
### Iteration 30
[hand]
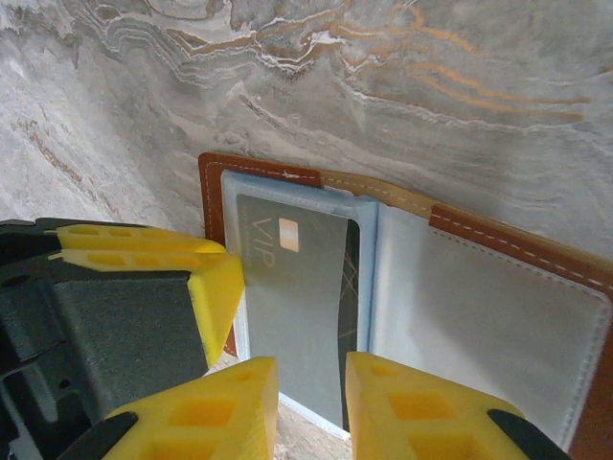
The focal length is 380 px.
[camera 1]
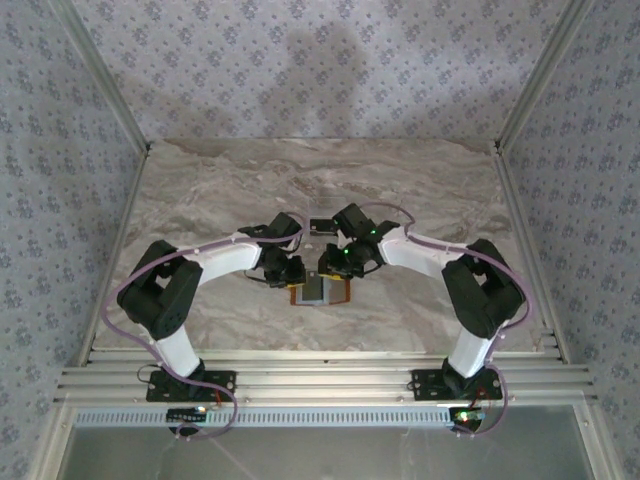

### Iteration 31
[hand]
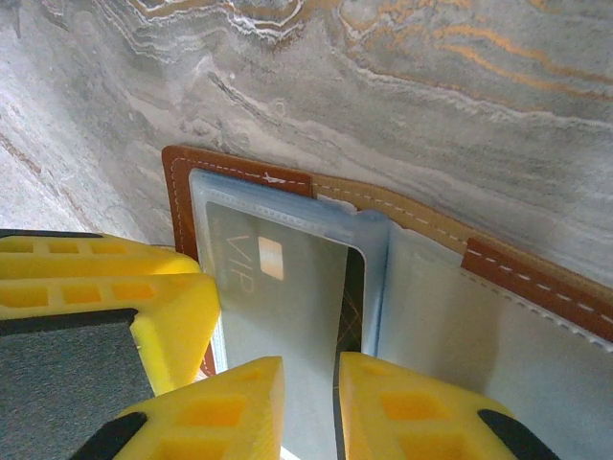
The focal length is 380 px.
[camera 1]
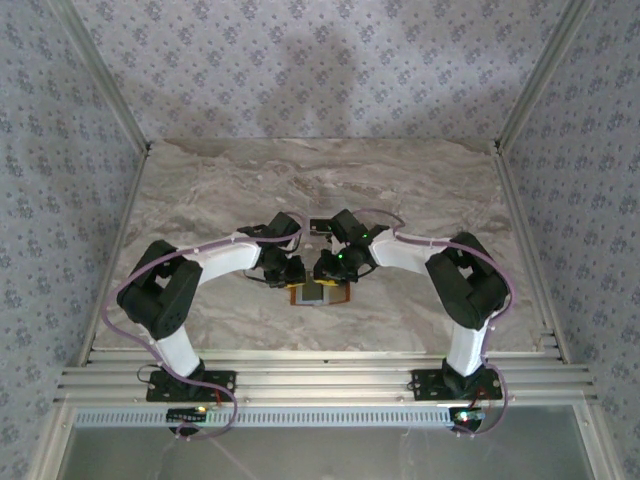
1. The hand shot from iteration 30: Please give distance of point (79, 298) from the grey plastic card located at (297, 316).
2.8 inches
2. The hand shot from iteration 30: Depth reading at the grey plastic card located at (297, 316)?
5.5 inches
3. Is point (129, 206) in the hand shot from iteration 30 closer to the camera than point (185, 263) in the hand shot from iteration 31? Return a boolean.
false
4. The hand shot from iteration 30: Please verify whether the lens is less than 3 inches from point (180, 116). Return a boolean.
false
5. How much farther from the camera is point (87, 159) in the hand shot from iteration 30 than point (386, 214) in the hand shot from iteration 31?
5.0 inches
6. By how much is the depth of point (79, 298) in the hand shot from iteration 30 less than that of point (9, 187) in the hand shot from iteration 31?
5.4 inches
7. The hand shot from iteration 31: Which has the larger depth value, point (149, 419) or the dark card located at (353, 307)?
the dark card located at (353, 307)
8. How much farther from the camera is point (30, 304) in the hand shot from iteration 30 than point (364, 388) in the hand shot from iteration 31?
0.9 inches
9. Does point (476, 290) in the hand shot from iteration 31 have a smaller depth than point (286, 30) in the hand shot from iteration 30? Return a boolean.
true
